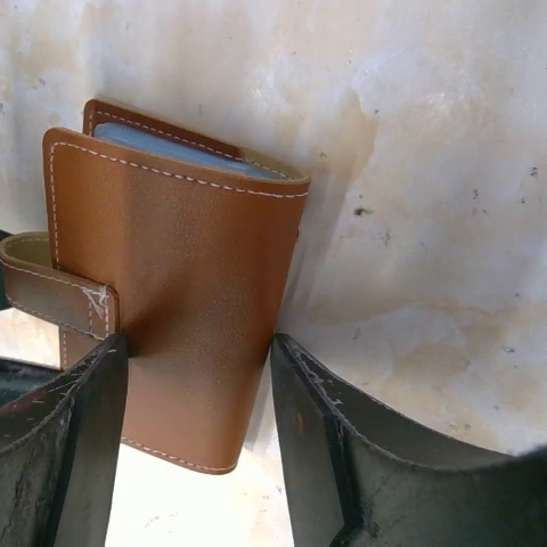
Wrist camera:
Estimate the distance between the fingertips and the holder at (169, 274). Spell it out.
one inch
